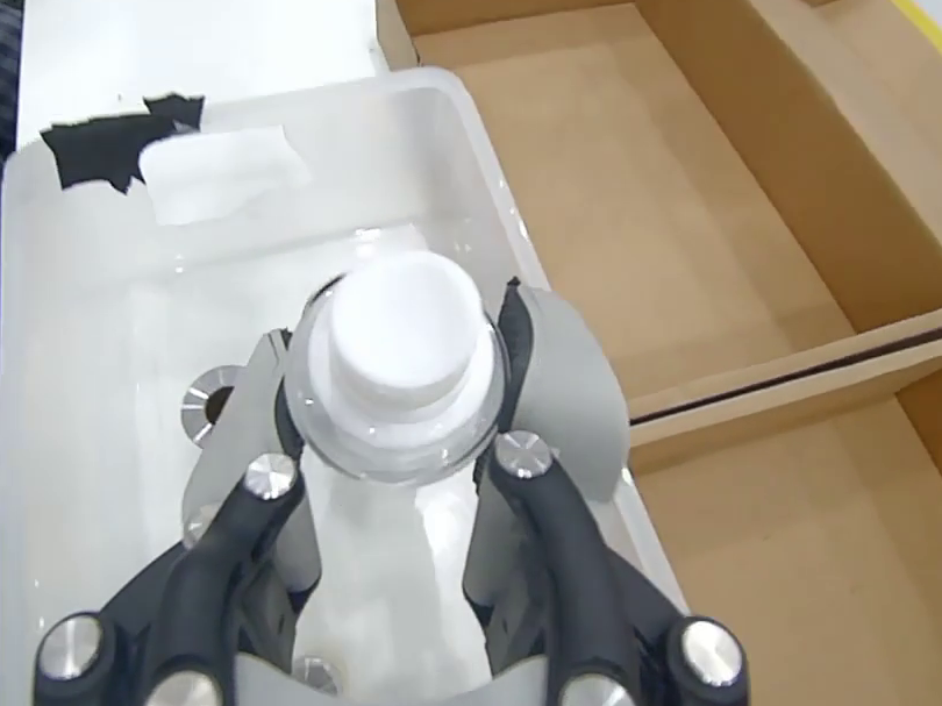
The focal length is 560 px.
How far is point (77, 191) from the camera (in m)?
0.247
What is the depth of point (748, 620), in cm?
24.2
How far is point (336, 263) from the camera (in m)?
0.321
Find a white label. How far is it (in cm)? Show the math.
Pixel: (221, 176)
Endpoints: (147, 192), (293, 150)
Size in the image = √((293 − 147)² + (192 − 150)²) = 152 px
Real size ≈ 7.1 cm
Distance = focal length × real size ÷ size in the image = 560 × 7.1 ÷ 152 = 26.2 cm
